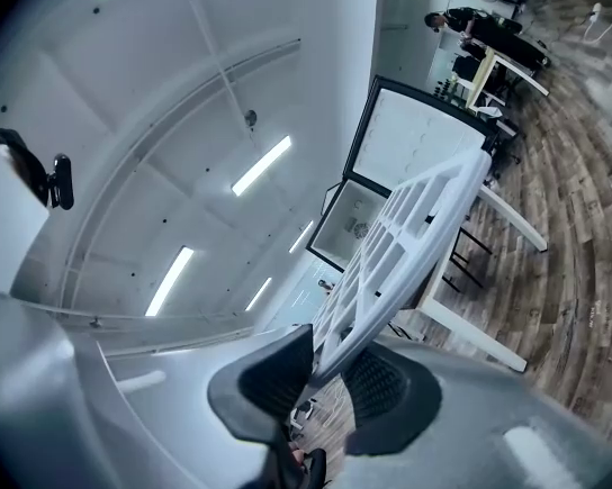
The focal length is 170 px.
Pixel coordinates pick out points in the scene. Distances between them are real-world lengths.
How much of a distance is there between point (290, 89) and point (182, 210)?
9.063 feet

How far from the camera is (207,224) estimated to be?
3.009m

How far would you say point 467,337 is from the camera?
0.418m

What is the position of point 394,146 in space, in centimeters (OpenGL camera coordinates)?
(30.5, 35.1, -50.6)

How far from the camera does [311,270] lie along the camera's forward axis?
16.282 ft

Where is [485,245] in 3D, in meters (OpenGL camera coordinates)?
(1.619, -0.009, -1.062)

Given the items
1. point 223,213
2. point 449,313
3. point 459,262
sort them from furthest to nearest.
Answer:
point 223,213
point 459,262
point 449,313

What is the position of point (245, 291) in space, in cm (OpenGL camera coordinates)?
(-180.2, -139.2, -490.3)

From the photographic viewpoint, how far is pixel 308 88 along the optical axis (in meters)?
2.388

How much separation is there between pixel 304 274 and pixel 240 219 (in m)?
2.434

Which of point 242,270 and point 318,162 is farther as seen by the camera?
point 242,270

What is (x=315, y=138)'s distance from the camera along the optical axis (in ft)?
11.227

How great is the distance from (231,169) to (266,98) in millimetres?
1319

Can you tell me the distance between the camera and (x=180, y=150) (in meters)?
1.900

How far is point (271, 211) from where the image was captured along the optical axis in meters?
4.300

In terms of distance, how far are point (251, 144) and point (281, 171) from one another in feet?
3.382

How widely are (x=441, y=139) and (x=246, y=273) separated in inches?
201.46

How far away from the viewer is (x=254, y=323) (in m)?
5.062

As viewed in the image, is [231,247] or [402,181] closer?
[402,181]

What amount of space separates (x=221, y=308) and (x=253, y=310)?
102.8 cm

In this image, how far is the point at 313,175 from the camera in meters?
4.451

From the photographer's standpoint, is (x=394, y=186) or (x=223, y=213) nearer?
(x=394, y=186)

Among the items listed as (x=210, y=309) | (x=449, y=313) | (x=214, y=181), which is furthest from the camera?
(x=210, y=309)
